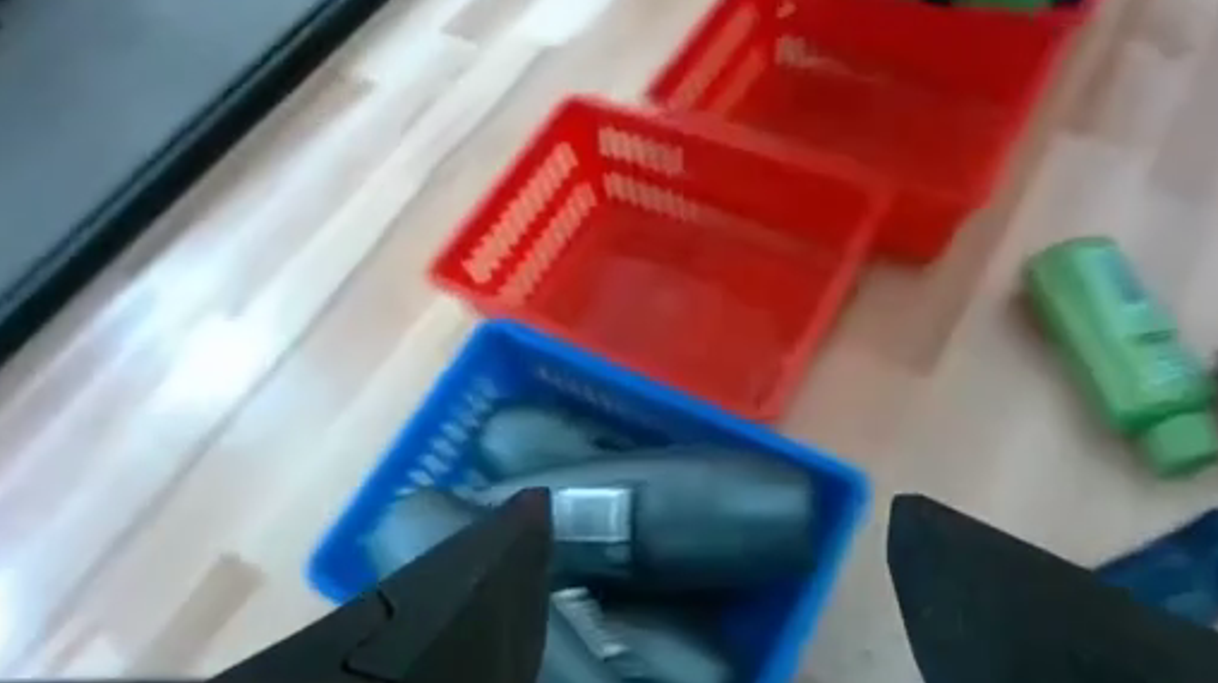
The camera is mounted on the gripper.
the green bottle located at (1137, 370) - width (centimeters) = 4
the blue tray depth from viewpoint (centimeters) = 30
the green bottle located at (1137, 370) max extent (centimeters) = 10
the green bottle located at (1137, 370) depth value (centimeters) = 29
